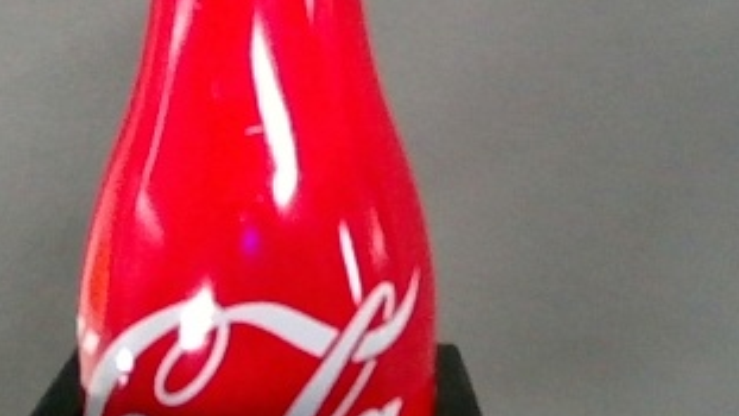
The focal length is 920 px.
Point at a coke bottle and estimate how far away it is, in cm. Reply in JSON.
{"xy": [257, 281], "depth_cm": 11.2}
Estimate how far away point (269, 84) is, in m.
0.12
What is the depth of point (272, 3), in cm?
11.6
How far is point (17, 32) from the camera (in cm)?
27.7
